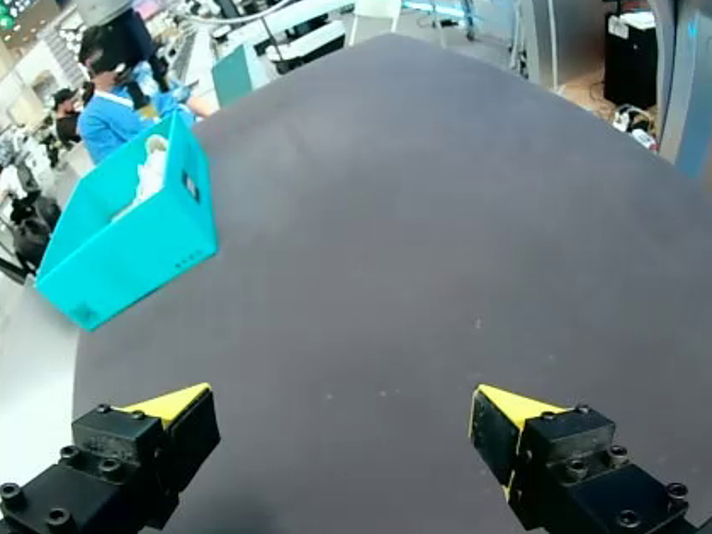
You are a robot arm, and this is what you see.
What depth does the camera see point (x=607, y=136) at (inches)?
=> 16.8
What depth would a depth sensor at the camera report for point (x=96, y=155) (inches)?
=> 41.9
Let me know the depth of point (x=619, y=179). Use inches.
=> 14.8
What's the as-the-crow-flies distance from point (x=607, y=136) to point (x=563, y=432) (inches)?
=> 21.6
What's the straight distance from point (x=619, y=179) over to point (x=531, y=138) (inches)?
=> 5.9
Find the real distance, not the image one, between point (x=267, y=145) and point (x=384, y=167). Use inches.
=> 11.6
